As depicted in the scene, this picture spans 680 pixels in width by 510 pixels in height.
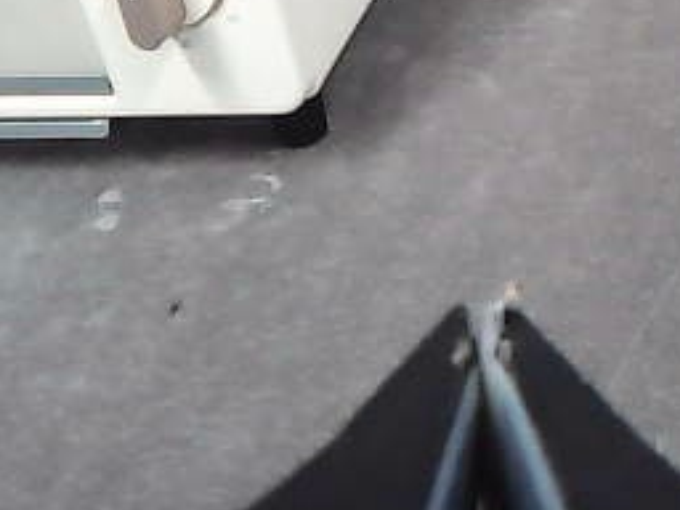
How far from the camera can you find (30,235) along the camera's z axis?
39.5cm

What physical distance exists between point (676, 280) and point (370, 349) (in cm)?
8.2

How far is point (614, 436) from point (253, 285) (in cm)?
25.6

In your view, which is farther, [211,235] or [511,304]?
[211,235]

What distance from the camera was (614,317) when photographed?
306 millimetres

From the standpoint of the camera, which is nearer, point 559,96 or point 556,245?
point 556,245

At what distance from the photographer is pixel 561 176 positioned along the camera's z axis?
0.356 metres

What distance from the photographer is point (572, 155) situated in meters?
0.364

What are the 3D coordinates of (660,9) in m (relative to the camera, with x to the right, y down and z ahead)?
(0.116, -0.089, 0.420)

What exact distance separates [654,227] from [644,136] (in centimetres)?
4.5

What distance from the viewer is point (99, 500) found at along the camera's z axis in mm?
301

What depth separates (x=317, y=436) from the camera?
0.981 feet

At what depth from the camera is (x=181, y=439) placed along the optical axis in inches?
12.21

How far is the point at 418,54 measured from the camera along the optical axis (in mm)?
433

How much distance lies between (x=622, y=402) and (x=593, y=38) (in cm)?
17.4

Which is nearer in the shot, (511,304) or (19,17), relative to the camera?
(511,304)

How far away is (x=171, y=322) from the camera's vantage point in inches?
13.60

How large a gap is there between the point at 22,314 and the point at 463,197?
132 millimetres

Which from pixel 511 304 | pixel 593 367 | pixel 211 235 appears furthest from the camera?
pixel 211 235

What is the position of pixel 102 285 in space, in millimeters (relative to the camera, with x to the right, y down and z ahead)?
(-69, 8, 366)

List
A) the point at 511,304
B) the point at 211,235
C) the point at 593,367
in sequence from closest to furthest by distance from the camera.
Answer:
the point at 593,367, the point at 511,304, the point at 211,235

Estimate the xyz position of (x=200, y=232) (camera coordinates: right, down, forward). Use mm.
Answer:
(-42, -7, 376)

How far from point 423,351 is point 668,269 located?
0.213 m
